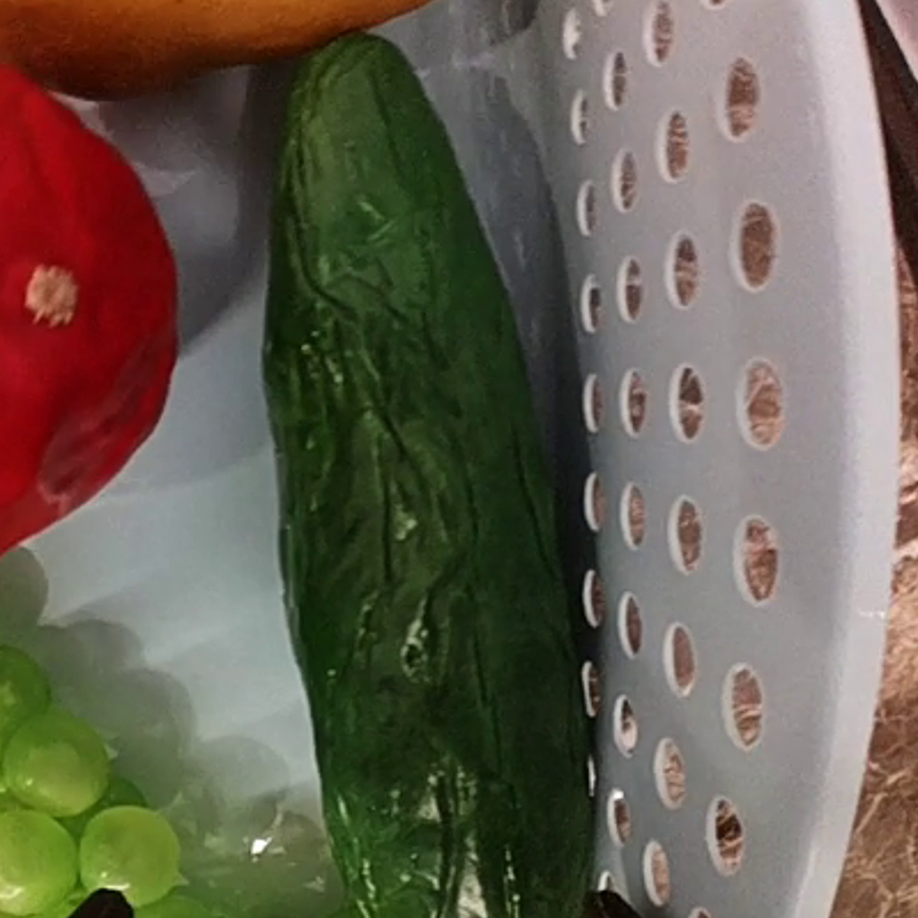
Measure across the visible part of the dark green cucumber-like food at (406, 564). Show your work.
Real span ≈ 3.6 cm
Opposite edges: (287, 582), (555, 542)
Apparent span = √((555 - 287)² + (582 - 542)²) = 271 px
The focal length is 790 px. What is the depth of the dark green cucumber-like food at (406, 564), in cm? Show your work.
Distance = focal length × real span / apparent span = 790 × 3.6 / 271 = 10.5 cm
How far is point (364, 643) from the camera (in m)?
0.100
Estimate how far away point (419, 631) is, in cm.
9.9
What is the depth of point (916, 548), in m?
0.137
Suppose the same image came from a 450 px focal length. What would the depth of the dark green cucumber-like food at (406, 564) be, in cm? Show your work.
Distance = focal length × real span / apparent span = 450 × 3.6 / 271 = 6.0 cm
